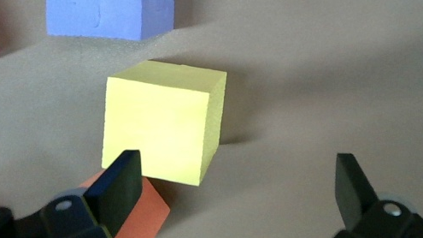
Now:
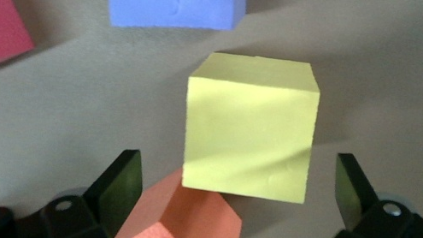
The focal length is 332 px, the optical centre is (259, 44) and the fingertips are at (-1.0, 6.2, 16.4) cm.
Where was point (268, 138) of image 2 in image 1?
[170, 129]
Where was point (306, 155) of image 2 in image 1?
[201, 144]
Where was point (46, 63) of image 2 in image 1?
[8, 65]
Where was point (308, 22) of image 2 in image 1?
[227, 37]
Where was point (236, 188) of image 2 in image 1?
[147, 171]
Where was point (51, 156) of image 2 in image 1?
[8, 146]
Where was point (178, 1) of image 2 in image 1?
[99, 16]
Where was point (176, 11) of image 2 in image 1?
[98, 24]
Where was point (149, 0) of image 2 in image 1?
[77, 15]
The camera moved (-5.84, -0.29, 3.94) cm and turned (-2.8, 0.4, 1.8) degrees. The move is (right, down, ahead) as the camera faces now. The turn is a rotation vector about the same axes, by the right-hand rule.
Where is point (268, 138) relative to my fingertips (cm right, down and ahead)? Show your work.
Same point in image 1: (170, 129)
Lens distortion: small
Without the rotation = (170, 129) rotated by (2.8, -0.4, -1.8) degrees = (171, 115)
Parallax in x = 171 - 268 = -97 px
Pixels from centre = 171 - 259 = -88 px
Depth = (focal length × move right - pixels from centre × move ahead) / parallax = (332 × (-5.84) - (-88) × 3.94) / (-97) = (-1938.88 - (-346.72)) / (-97) = -1592.16 / (-97) = 16.4 cm
Right of the camera = (x - centre x) × depth / focal length = (268 - 259) × 16.4 / 332 = 0.4 cm
Down from the camera = (y - centre y) × depth / focal length = (138 - 44) × 16.4 / 332 = 4.6 cm
Offset = (right, down, depth) - fingertips = (0.4, 4.6, 16.4) - (-1.0, 6.2, 16.4) = (1.4, -1.6, 0.0) cm
Would closing now pinch that exact spot? maybe
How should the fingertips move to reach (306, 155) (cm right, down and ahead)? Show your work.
Same point in image 1: (201, 144)
Lens distortion: small
Without the rotation = (201, 144) rotated by (2.8, -0.4, -1.8) degrees = (202, 128)
Parallax in x = 202 - 306 = -104 px
Pixels from centre = 202 - 259 = -57 px
Depth = (focal length × move right - pixels from centre × move ahead) / parallax = (332 × (-5.84) - (-57) × 3.94) / (-104) = (-1938.88 - (-224.58)) / (-104) = -1714.3 / (-104) = 16.5 cm
Right of the camera = (x - centre x) × depth / focal length = (306 - 259) × 16.5 / 332 = 2.3 cm
Down from the camera = (y - centre y) × depth / focal length = (155 - 44) × 16.5 / 332 = 5.5 cm
Offset = (right, down, depth) - fingertips = (2.3, 5.5, 16.5) - (-1.0, 6.2, 16.4) = (3.3, -0.7, 0.1) cm
Would closing now pinch that exact spot? maybe
